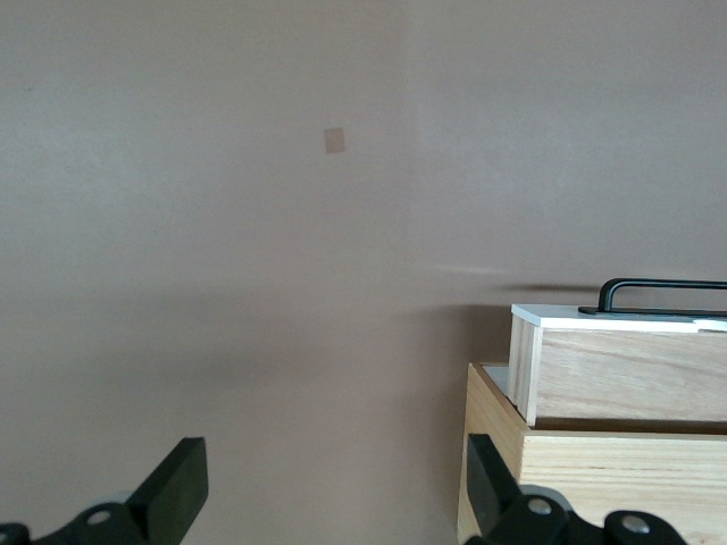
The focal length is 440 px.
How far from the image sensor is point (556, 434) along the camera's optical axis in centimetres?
38.3

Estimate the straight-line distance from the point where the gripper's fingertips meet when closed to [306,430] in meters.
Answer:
0.46

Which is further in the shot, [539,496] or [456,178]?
[456,178]

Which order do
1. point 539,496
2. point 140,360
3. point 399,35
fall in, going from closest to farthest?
point 539,496 → point 399,35 → point 140,360

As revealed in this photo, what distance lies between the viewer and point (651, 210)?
556 mm

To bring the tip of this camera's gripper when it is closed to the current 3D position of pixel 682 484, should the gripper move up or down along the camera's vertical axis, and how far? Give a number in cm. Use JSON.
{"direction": "down", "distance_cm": 11.9}

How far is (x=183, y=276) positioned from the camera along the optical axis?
0.56 m

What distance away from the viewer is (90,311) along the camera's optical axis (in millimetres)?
568

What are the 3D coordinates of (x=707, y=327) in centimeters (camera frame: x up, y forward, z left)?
(-4.7, 40.4, -31.5)

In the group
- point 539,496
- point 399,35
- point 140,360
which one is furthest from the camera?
point 140,360

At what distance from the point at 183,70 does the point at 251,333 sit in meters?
0.33

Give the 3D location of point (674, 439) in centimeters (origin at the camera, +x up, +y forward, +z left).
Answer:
(-14.1, 37.7, -26.5)

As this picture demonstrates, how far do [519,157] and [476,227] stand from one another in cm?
10.1

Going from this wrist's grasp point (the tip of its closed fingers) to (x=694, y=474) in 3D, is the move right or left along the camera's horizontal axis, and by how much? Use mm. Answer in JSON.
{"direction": "right", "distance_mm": 296}

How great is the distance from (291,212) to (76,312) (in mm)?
311

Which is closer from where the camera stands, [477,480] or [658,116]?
[477,480]

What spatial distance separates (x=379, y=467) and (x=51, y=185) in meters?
0.56

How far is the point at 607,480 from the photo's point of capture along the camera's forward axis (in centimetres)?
38.2

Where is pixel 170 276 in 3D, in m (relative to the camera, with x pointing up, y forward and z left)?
(0.001, 0.563, 0.251)

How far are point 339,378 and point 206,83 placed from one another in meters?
0.41

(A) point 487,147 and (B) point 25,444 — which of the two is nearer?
(A) point 487,147

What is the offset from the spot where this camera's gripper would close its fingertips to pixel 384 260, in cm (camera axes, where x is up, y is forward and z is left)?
(8.4, 39.8, -3.3)

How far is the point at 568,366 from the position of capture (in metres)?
0.42

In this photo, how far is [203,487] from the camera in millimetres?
149

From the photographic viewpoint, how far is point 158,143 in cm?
53.9

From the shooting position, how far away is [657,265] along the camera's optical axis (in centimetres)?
56.6

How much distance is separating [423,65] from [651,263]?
38.6 centimetres
